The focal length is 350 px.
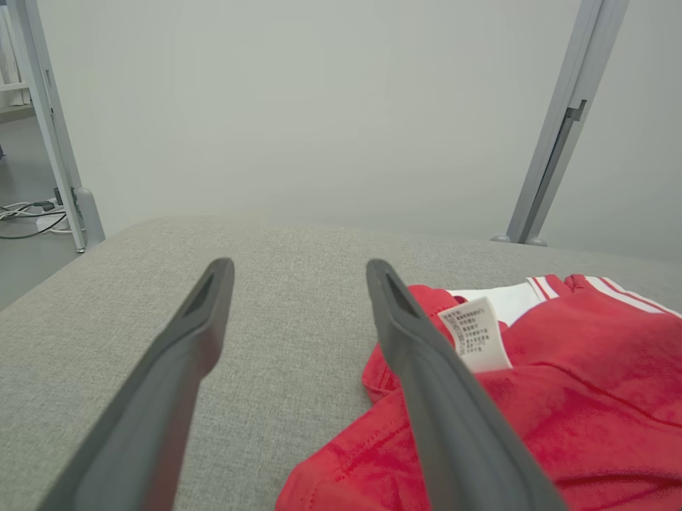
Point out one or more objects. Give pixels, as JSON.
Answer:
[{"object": "white care label", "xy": [473, 334]}]

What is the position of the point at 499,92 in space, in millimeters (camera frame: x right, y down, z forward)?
(268, -277, 603)

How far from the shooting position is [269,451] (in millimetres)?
184

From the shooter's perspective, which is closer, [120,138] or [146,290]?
[146,290]

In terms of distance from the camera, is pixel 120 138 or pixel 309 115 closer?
pixel 309 115

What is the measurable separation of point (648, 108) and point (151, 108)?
912mm

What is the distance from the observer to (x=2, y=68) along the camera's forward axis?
230.2cm

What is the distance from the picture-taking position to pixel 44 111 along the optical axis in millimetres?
758

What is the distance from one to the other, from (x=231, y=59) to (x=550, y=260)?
2.005 ft

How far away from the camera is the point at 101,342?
0.787 feet

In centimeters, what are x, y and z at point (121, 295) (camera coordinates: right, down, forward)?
(-19.0, 3.5, 28.8)

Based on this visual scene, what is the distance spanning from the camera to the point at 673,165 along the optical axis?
2.078ft

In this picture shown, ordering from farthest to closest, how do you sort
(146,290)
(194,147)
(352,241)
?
1. (194,147)
2. (352,241)
3. (146,290)

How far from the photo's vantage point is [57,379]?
0.688 feet

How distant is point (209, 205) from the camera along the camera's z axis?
2.583 feet

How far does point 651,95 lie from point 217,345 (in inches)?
30.84

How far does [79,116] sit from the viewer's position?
72.1cm

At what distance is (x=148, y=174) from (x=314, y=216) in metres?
0.405
